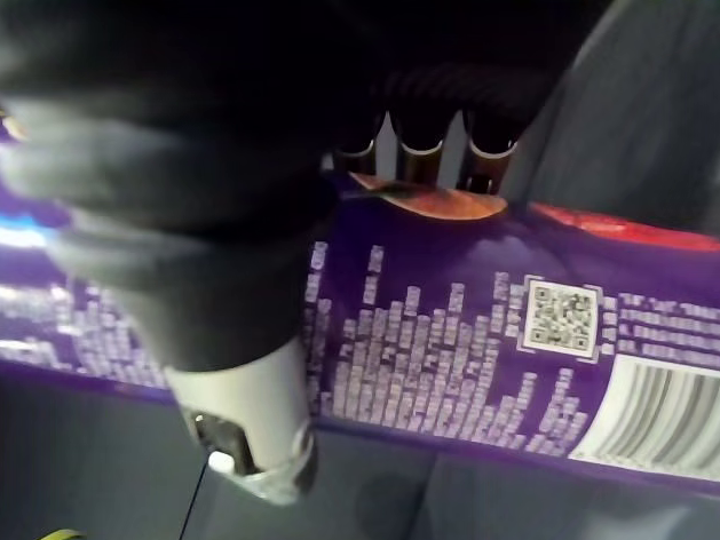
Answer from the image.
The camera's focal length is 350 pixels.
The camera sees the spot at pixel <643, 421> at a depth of 79 mm.
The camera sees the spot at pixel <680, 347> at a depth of 76 mm.
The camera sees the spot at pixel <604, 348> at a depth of 74 mm.
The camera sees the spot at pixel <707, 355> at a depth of 76 mm.
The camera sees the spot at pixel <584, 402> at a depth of 76 mm.
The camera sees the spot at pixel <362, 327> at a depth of 75 mm.
